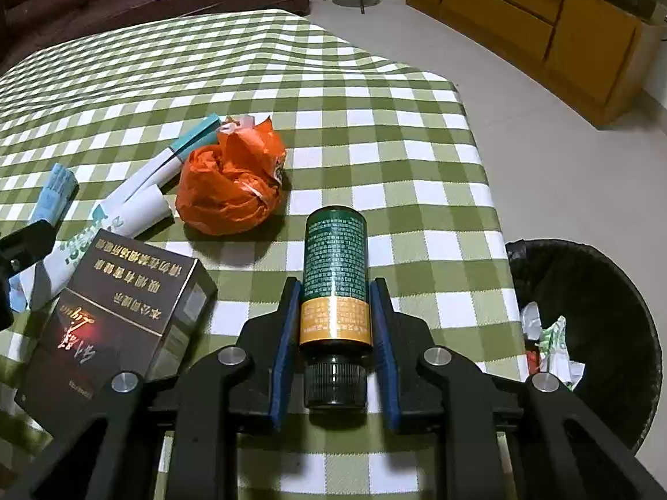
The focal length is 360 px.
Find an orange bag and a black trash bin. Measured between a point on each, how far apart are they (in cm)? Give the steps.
Orange bag: at (229, 190), depth ≈ 12.2 cm
Black trash bin: at (572, 281), depth ≈ 26.3 cm
Difference across the image ≈ 25.8 cm
Depth difference = 26.3 - 12.2 = 14.1 cm
Straight-line distance = √(difference across the image² + depth difference²) = √(25.8² + 14.1²) = 29.4 cm
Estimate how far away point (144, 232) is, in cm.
14.6
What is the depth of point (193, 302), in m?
0.113
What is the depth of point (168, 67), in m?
0.282
